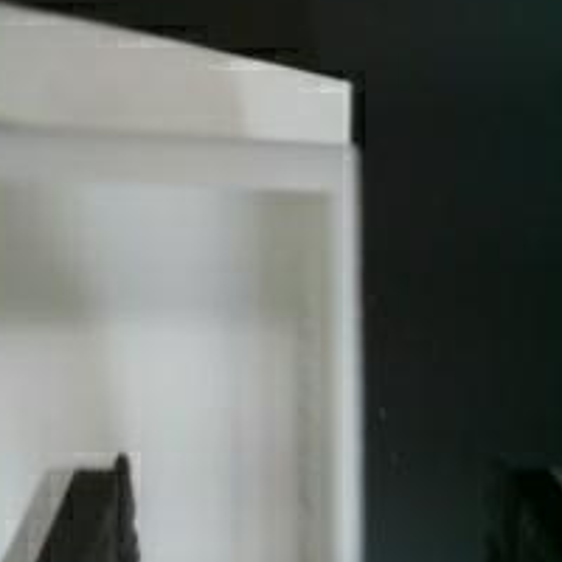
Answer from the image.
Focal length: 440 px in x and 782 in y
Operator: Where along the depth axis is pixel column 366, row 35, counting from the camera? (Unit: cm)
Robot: Pixel column 366, row 35 sits about 19.4 cm away.
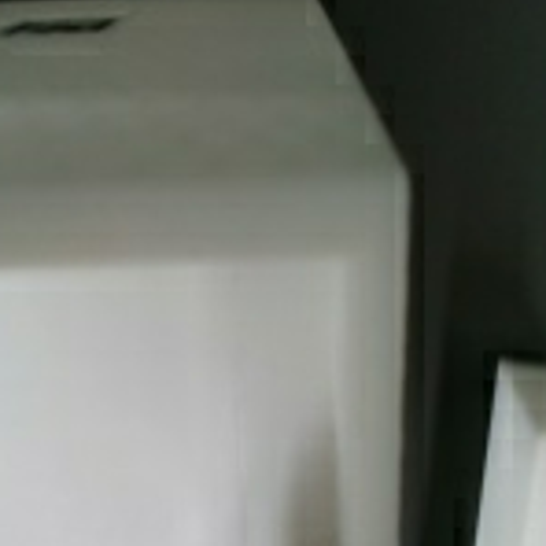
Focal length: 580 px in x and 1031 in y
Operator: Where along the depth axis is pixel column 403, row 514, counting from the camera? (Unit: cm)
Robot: Pixel column 403, row 514 sits about 19.6 cm away.
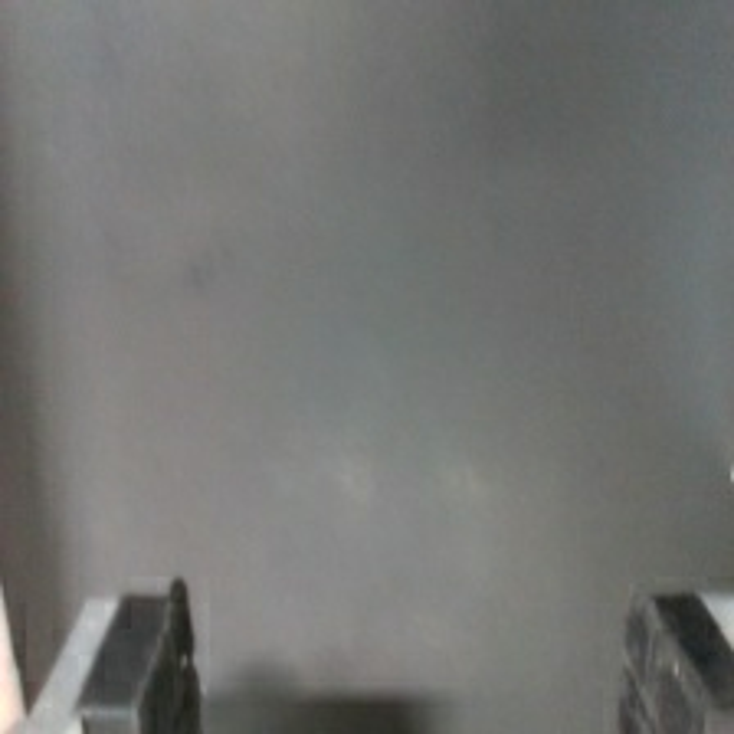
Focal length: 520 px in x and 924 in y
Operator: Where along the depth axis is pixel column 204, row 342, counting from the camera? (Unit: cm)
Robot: Pixel column 204, row 342 sits about 12.6 cm away.
